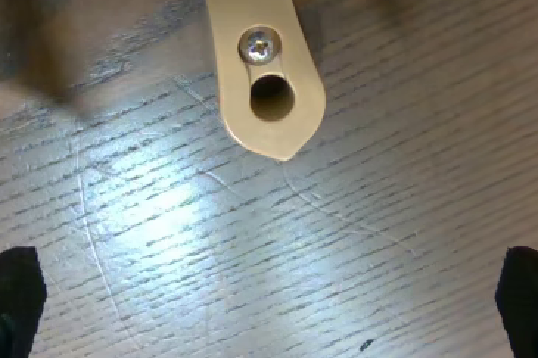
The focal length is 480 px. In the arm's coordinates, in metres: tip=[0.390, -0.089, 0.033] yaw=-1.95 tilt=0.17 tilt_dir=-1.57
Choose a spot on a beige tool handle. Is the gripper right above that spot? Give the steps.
Beige tool handle: pixel (243, 12)
Where the gripper would land: (242, 179)
Error right in the image ~ -0.002 m
Error up in the image ~ 0.050 m
Image right, in the arm's axes = (cos(yaw), sin(yaw)) = (cos(-1.95), sin(-1.95)) = (-0.370, -0.929)
Image up, in the arm's axes = (-sin(yaw), cos(yaw)) = (0.929, -0.370)
Move = error right * image right + error up * image up = -0.002 * (-0.370, -0.929) + 0.050 * (0.929, -0.370) = (0.047, -0.017) m
Goal = tip + move = (0.390, -0.089) + (0.047, -0.017) = (0.437, -0.106) m
Length of the move = sqrt(0.047**2 + (-0.017)**2) = 0.050 m
Lined up (within 0.02 m)? 0.050 >= 0.02, so no
